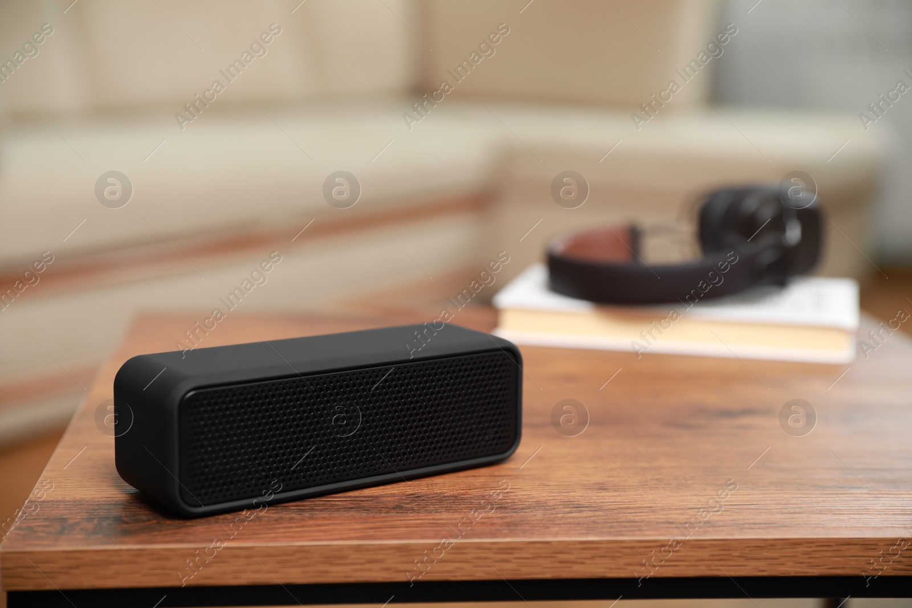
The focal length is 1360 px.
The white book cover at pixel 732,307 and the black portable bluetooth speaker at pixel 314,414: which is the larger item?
the white book cover
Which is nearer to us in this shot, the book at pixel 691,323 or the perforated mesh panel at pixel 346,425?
the perforated mesh panel
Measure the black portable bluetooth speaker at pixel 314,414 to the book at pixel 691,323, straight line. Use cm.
roughly 31.6 cm
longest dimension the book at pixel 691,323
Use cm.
roughly 21.7 cm
